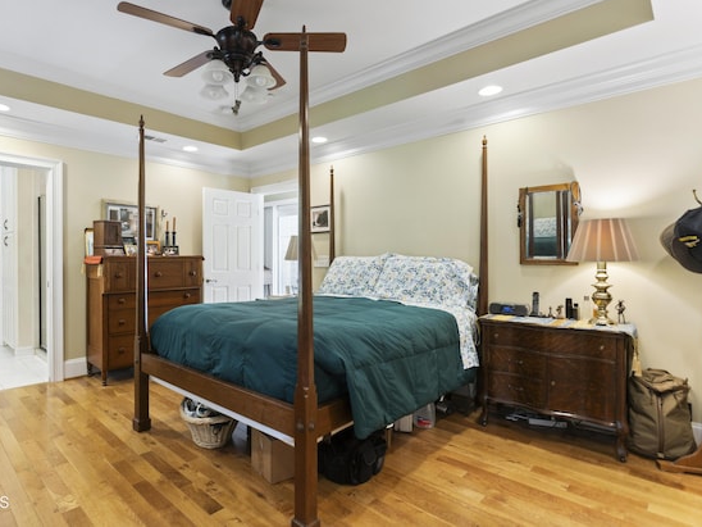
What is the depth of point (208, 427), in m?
2.62
